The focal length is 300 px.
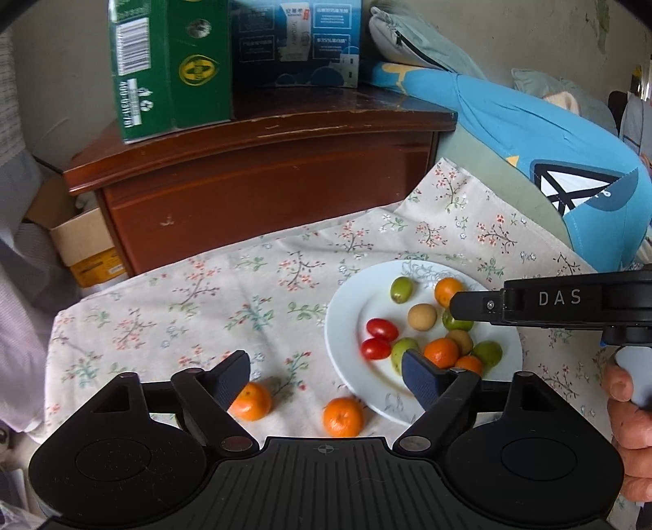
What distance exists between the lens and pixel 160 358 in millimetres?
261

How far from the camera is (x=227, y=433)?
0.064m

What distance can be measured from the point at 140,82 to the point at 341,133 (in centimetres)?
22.1

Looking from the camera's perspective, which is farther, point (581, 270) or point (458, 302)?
point (581, 270)

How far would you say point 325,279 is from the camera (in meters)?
0.344

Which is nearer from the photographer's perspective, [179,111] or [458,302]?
[458,302]

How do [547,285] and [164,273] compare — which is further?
[164,273]

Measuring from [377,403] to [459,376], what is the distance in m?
0.144

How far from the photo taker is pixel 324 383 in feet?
0.835

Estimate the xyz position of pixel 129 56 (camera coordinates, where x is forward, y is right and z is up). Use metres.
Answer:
(0.170, -0.176, 0.200)

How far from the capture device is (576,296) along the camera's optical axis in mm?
94

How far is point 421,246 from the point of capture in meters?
0.401

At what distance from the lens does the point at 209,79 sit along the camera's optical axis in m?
0.218

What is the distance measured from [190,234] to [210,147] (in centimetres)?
11.2

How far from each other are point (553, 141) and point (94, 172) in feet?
1.591

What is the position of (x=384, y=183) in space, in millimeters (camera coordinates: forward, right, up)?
(411, 81, 140)

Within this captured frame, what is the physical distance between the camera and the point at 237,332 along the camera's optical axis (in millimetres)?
286
